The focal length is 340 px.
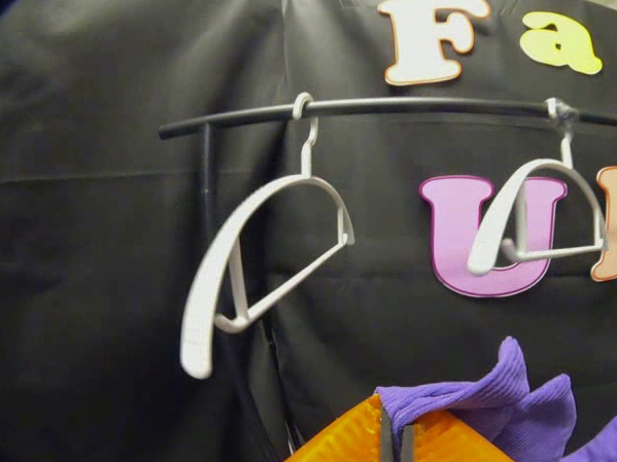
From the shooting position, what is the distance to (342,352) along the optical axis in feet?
2.13

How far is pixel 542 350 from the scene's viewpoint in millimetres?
536

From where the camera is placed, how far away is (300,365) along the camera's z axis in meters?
0.67

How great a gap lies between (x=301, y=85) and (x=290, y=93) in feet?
0.14

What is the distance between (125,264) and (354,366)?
51.3 cm

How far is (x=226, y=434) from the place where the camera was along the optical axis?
48.3 centimetres

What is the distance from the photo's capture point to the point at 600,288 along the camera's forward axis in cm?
49.2

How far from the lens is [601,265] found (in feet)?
1.60

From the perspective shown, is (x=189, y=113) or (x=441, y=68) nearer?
(x=189, y=113)

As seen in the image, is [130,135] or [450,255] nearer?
[130,135]

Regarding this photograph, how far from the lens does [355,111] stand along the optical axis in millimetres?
280

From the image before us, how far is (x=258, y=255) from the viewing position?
630mm

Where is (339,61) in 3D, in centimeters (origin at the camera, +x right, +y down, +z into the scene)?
(4.5, -44.3, 66.7)

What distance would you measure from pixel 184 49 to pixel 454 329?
30.23 inches

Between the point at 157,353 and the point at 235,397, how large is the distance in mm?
228

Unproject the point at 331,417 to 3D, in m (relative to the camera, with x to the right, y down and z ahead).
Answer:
(0.025, 0.494, 0.662)

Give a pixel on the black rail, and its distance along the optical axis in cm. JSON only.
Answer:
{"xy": [418, 107], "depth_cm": 26.7}

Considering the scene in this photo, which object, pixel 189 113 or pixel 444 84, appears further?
pixel 444 84
